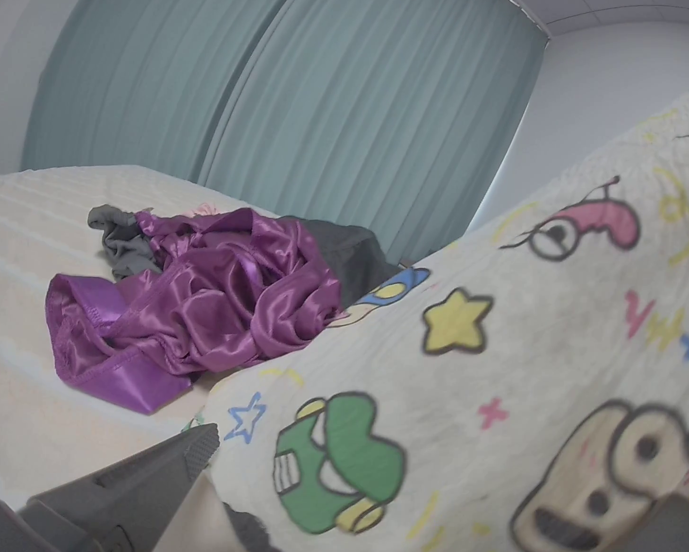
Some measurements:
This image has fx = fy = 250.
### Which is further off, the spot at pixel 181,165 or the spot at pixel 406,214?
the spot at pixel 406,214

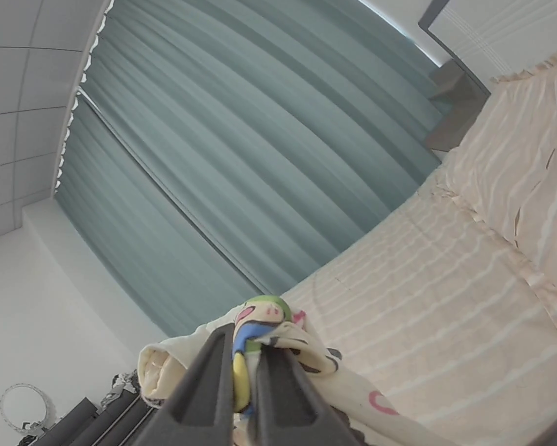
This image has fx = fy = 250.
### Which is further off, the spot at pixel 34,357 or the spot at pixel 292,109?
the spot at pixel 34,357

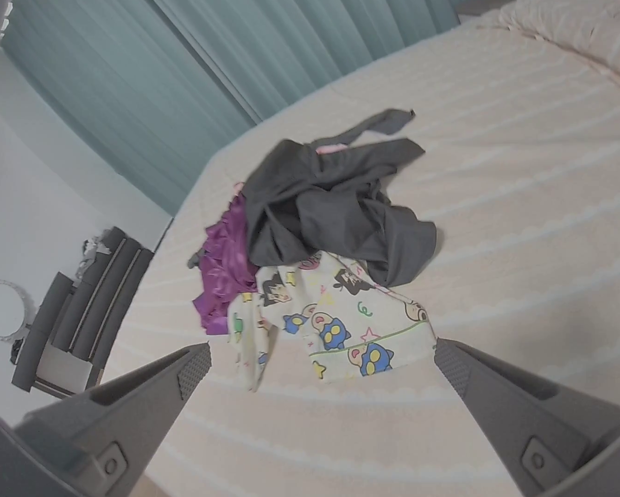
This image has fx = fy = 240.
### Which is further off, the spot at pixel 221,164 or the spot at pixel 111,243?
the spot at pixel 111,243

